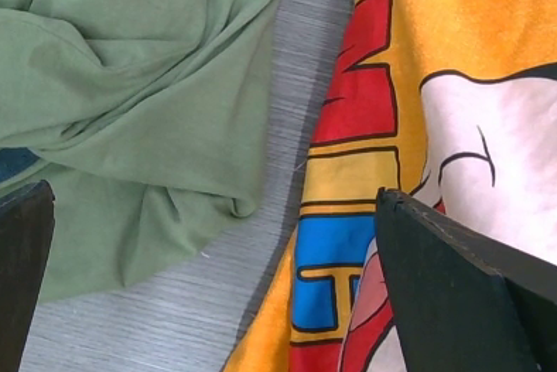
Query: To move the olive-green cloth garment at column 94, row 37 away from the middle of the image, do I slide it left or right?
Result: left
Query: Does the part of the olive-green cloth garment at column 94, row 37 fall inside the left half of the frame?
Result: yes
